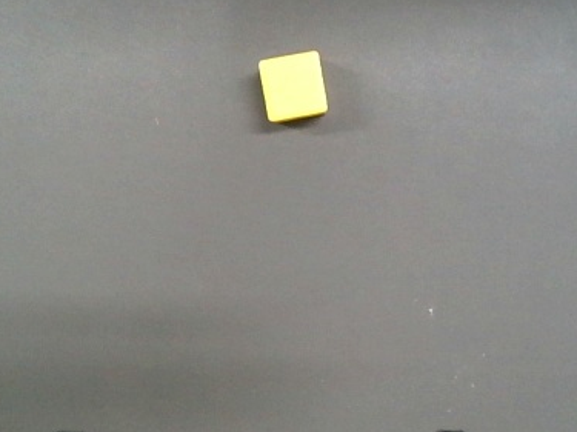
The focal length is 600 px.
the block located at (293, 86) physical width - 0.054 meters
